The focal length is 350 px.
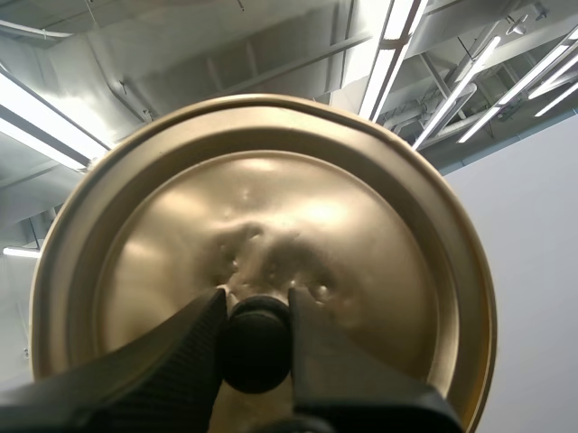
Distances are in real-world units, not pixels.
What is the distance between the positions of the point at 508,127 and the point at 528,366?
524.6 centimetres

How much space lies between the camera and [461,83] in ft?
11.041

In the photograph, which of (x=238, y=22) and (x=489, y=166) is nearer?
(x=489, y=166)

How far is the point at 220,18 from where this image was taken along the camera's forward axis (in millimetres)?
1909

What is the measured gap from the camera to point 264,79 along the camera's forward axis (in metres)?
2.359

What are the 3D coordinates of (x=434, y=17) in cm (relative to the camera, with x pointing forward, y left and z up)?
(246.4, -98.8, 140.7)

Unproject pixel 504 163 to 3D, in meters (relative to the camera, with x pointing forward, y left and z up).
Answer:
(0.557, -0.334, 0.083)

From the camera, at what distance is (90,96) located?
2.081 metres

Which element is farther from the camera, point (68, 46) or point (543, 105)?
point (543, 105)

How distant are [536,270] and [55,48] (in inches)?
91.04

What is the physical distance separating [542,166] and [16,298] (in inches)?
155.44

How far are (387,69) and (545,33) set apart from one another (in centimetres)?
269.3

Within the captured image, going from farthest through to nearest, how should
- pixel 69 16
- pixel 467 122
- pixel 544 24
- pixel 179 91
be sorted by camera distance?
pixel 467 122, pixel 544 24, pixel 179 91, pixel 69 16

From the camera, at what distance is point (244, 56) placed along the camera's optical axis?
7.051ft

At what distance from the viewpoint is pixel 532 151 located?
0.548 m

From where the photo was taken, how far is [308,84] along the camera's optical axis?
253.1cm

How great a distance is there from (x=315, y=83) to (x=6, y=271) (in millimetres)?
3210

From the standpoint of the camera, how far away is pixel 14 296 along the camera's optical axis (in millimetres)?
3116

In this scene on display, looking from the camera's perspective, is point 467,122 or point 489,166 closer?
point 489,166

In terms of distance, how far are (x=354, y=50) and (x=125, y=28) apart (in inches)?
55.28

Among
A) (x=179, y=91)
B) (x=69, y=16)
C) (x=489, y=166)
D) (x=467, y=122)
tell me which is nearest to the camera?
(x=489, y=166)

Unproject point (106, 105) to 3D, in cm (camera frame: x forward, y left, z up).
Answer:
(216.1, 117.4, 68.2)

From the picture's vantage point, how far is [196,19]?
1.882 meters
